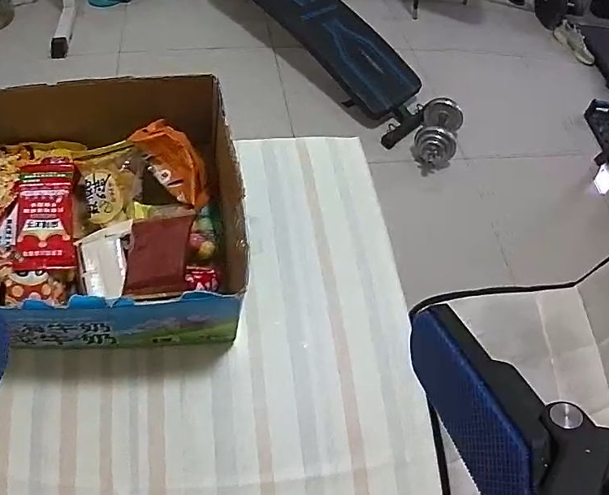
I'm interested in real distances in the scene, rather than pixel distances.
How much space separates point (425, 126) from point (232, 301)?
52.30 inches

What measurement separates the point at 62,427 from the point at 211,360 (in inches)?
5.92

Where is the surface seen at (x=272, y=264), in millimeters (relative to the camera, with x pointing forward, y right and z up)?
(512, -32, -17)

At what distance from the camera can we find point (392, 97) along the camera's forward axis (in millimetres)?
1543

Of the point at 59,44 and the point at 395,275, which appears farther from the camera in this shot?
the point at 59,44

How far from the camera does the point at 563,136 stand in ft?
5.614

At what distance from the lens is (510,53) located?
1921 mm

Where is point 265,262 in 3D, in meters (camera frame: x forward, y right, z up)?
(0.511, -0.040, -0.015)

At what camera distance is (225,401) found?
43.3 centimetres

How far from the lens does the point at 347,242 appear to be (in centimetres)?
53.9

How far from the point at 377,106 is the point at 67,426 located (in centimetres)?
134.4

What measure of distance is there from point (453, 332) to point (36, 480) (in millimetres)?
407

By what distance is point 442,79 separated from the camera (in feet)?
5.756

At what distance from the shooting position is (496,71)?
1835mm

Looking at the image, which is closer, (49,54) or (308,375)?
(308,375)

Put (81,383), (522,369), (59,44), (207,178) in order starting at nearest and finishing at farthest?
1. (81,383)
2. (207,178)
3. (522,369)
4. (59,44)

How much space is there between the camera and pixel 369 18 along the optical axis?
1888 millimetres

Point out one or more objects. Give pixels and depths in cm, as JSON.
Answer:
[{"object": "tabletop", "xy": [294, 265], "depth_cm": 51.5}]
